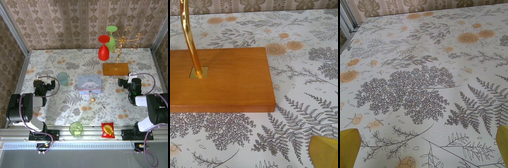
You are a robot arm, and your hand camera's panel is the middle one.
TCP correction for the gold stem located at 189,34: left 5.3cm; up 5.5cm
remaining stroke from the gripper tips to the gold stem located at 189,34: 11.7cm
